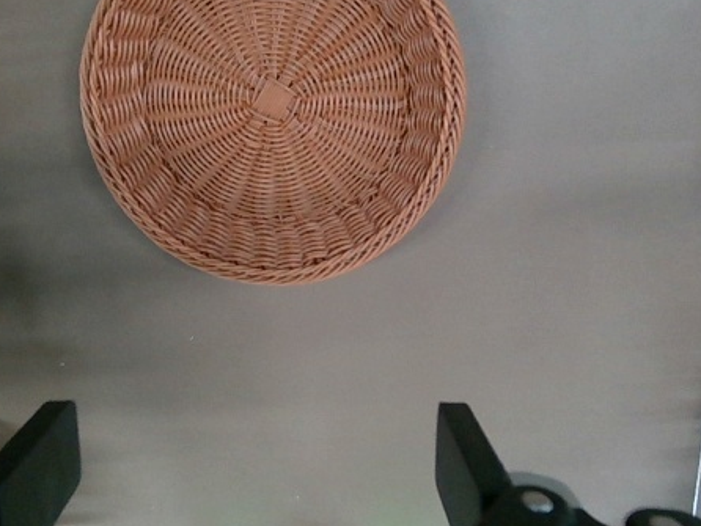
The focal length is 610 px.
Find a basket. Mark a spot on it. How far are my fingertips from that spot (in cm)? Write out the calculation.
Where the fingertips would meet: pixel (262, 412), depth ≈ 16.3 cm
Basket: pixel (274, 63), depth ≈ 49.5 cm
Forward = object depth − fingertip depth = 49.5 − 16.3 = 33.2 cm
Right of the fingertips ≈ -1.5 cm
Down from the fingertips ≈ -17.7 cm
Straight-line distance = √(forward² + right² + down²) = √(33.2² + (-1.5)² + (-17.7)²) = 37.7 cm
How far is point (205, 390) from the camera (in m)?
0.602
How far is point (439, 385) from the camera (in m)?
0.591
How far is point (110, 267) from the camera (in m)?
0.564
